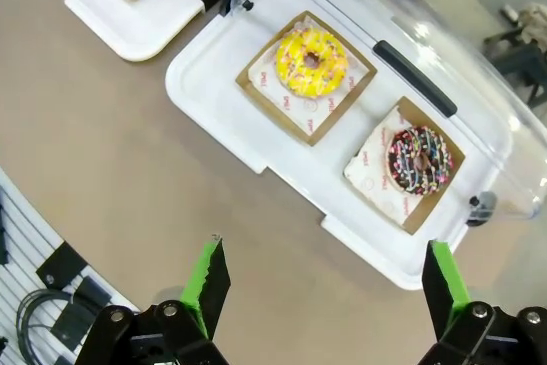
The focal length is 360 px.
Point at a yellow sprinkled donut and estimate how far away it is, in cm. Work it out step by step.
Location: (311, 58)
Edge pixels: (277, 63), (347, 63)
Span in the image = 347 − 277 = 70 px
Real span ≈ 9.2 cm
Distance = focal length × real span / span in the image = 360 × 9.2 / 70 = 47.3 cm
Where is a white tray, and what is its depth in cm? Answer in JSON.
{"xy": [138, 28], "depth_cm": 44.1}
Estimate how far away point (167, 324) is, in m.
0.09
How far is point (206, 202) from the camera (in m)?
0.45
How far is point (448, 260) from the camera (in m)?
0.12
